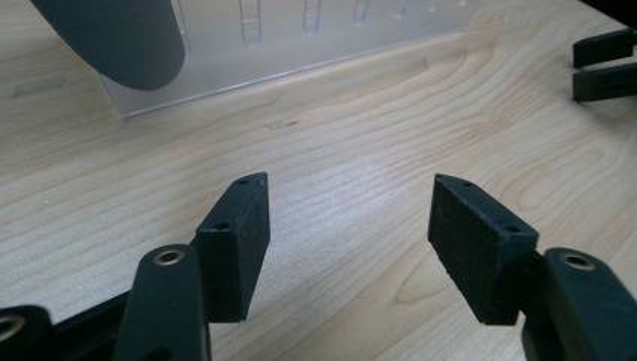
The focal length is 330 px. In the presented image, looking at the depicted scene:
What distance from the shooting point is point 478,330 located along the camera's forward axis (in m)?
0.179

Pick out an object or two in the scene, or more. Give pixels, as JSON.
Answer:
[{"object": "clear plate", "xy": [301, 38]}]

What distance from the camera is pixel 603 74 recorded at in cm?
29.6

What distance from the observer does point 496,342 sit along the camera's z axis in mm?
178
